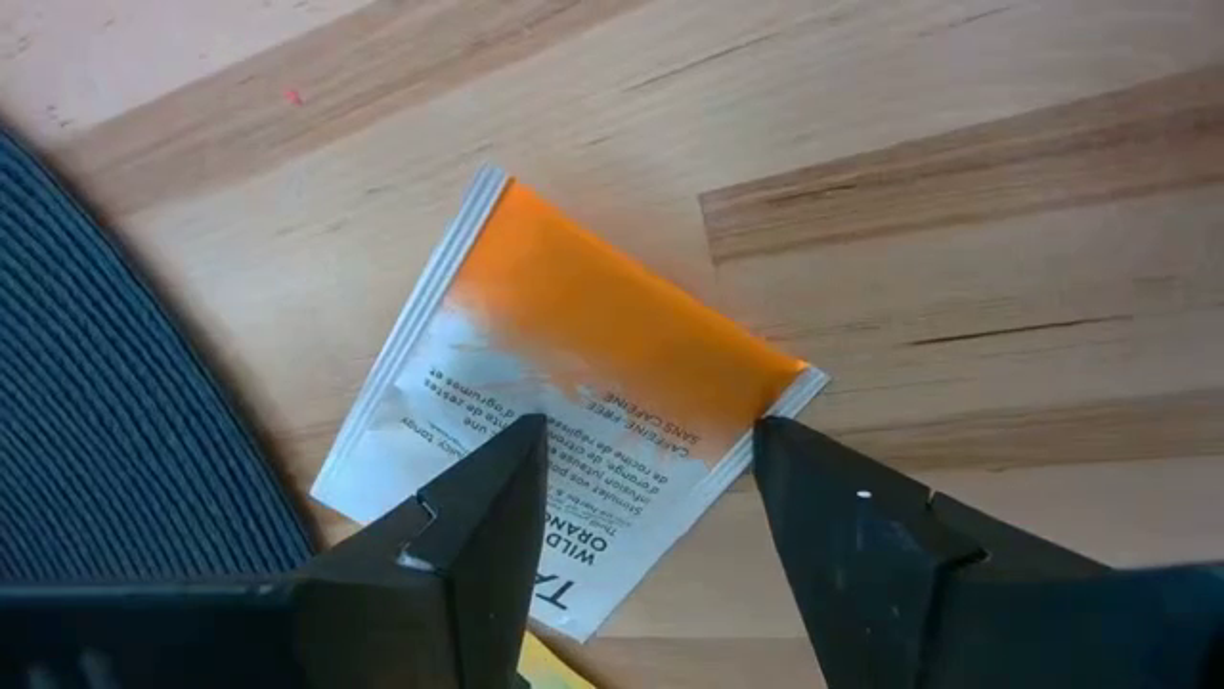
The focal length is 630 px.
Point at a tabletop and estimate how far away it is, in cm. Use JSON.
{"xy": [918, 228], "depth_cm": 8.9}
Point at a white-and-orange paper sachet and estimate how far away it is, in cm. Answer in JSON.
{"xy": [572, 414], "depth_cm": 11.3}
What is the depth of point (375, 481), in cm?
13.1
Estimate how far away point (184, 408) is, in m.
0.141
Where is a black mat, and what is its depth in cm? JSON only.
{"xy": [115, 364], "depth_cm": 14.3}
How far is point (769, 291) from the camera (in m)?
0.097
